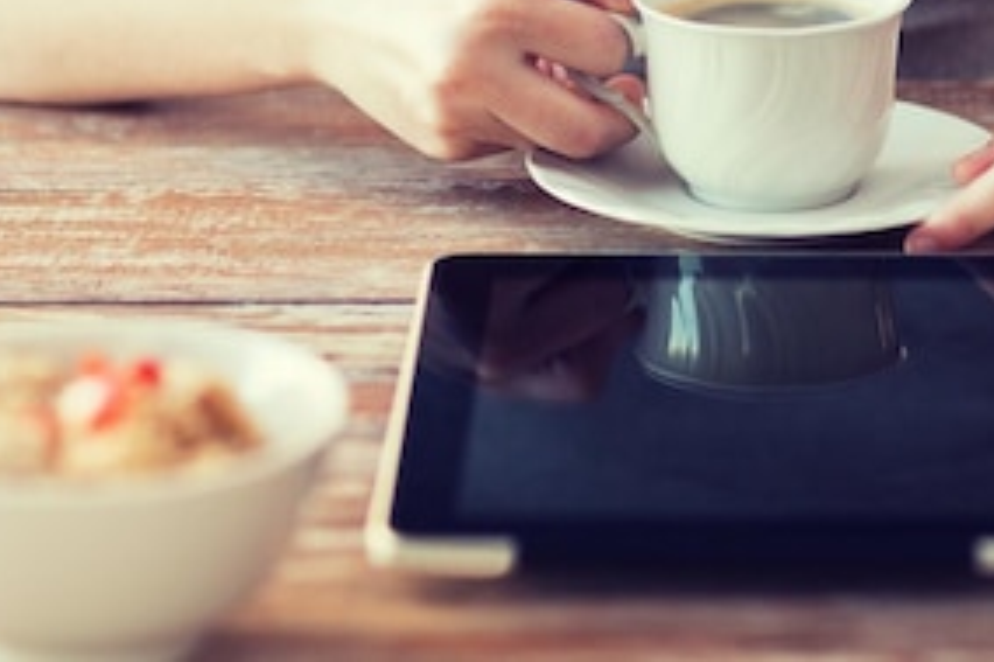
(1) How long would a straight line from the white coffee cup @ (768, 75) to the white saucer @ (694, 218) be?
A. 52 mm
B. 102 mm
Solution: A.
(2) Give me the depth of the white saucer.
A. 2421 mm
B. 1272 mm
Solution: B.
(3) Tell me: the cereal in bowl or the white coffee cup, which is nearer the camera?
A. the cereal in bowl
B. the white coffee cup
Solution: A.
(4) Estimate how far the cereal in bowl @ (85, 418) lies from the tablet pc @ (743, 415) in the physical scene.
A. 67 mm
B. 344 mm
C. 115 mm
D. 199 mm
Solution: D.
